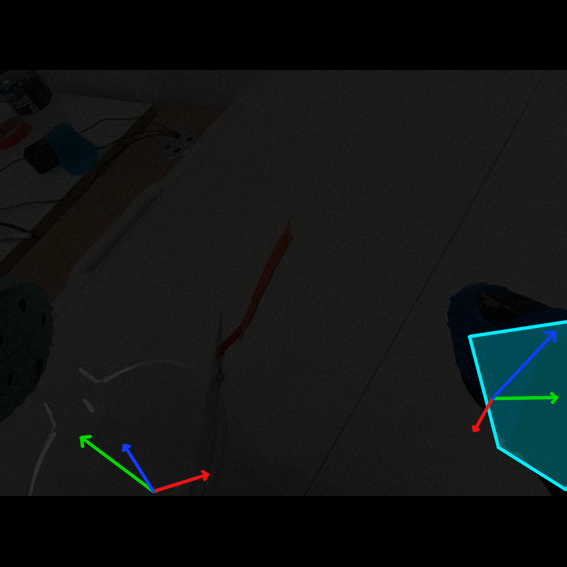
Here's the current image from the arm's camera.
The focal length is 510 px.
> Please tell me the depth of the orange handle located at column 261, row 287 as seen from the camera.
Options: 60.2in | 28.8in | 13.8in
13.8in
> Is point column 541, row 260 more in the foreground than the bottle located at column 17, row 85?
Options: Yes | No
Yes
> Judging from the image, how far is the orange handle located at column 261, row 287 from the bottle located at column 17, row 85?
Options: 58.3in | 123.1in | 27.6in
27.6in
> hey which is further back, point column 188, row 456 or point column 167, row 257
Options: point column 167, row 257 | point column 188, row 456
point column 167, row 257
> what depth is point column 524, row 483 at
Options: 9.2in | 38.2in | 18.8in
9.2in
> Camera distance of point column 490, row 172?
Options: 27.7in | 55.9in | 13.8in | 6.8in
13.8in
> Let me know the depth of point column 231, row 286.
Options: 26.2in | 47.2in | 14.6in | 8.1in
14.6in
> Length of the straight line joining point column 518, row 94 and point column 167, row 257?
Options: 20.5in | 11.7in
11.7in
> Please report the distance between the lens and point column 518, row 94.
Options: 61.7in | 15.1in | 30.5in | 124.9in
15.1in
